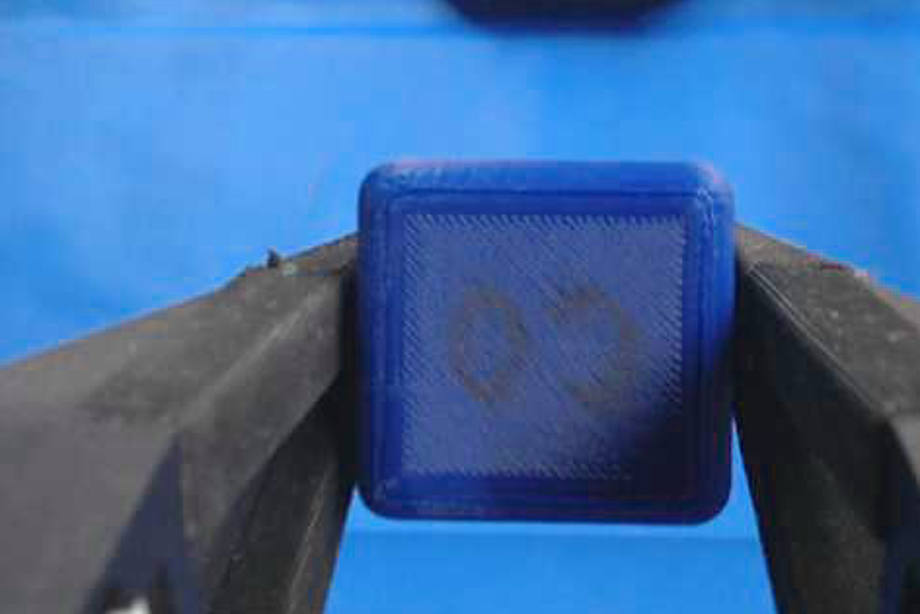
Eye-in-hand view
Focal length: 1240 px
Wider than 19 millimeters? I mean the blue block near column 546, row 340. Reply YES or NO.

YES

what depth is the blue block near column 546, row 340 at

13.8 centimeters

